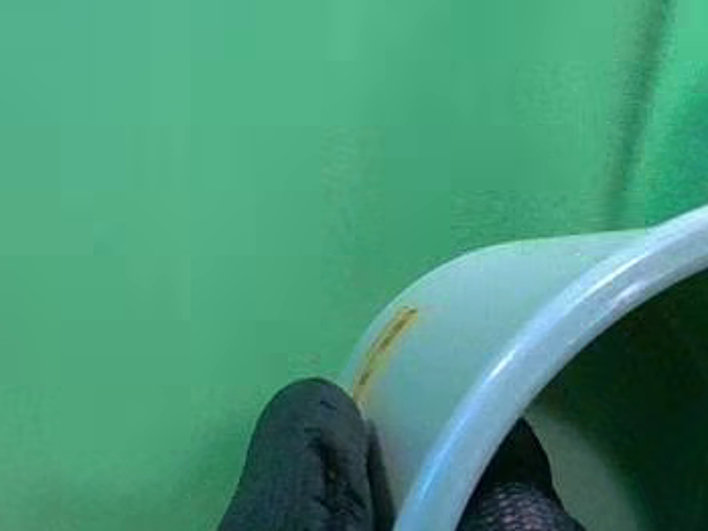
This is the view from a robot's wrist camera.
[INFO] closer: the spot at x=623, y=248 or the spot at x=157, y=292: the spot at x=623, y=248
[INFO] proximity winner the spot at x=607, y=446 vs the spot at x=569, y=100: the spot at x=607, y=446
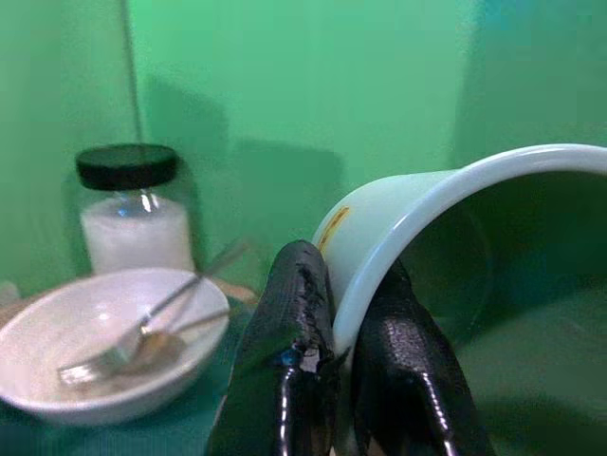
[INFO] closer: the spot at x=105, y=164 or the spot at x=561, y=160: the spot at x=561, y=160
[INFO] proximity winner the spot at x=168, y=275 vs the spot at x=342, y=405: the spot at x=342, y=405
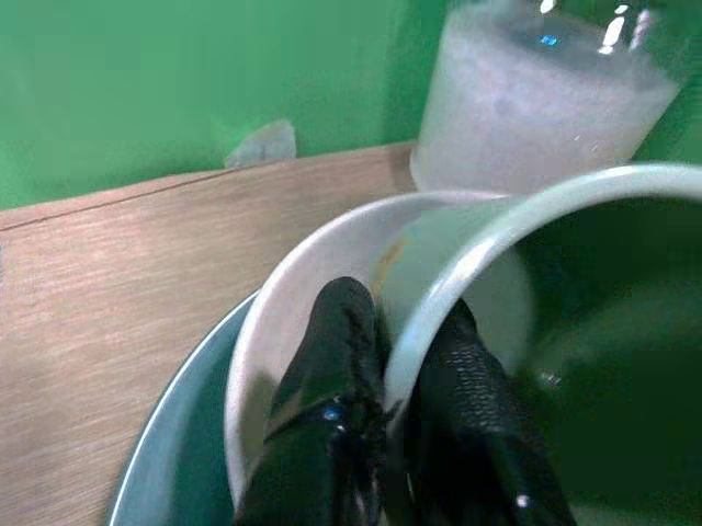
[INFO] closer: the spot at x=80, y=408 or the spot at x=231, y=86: the spot at x=80, y=408
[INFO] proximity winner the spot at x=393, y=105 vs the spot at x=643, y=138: the spot at x=643, y=138
